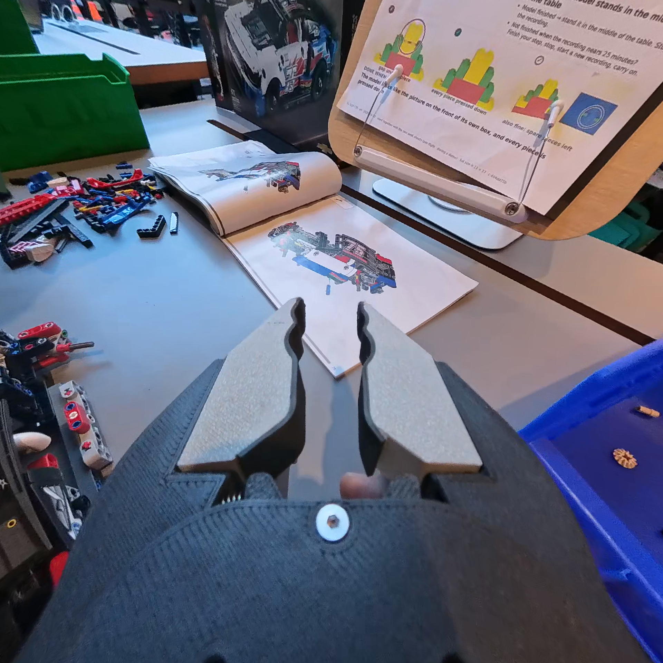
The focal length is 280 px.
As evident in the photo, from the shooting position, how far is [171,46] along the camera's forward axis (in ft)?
2.724

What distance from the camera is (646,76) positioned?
0.220 meters

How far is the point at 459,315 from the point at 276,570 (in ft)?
0.915

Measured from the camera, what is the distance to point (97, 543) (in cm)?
5.0

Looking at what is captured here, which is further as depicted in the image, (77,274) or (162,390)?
(77,274)

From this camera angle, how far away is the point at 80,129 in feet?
1.454

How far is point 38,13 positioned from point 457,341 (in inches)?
61.08

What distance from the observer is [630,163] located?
235mm

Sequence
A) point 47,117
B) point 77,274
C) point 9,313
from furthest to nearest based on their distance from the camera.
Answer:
point 47,117
point 77,274
point 9,313

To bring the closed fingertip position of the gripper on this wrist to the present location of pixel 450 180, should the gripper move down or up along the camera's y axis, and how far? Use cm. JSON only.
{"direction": "up", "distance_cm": 14.9}

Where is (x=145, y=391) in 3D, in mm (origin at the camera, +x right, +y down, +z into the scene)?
(-145, 47, 217)

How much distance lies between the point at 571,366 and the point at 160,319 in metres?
0.378

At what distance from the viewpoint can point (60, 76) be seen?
516mm

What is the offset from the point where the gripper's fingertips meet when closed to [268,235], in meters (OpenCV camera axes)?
(-0.078, -0.106, 0.194)

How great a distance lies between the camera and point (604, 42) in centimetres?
22.9

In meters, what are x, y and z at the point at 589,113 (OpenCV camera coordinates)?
(0.224, -0.189, 0.241)

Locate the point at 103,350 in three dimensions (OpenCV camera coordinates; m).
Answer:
(-0.195, 0.016, 0.239)

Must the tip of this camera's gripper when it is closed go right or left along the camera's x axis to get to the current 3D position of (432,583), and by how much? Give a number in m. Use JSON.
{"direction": "right", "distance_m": 0.016}

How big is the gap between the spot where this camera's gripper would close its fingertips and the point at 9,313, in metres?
0.318

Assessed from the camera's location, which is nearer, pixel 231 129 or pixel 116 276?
pixel 116 276

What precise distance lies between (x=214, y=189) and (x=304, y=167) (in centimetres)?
12.1

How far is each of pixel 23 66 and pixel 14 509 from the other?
2.531 feet

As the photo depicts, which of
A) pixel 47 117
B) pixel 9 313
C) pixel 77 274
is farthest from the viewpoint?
pixel 47 117

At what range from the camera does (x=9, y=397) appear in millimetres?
168

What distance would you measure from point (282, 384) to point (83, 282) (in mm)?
324

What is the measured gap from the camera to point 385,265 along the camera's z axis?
32.3 centimetres

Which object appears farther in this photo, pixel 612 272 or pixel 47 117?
pixel 47 117
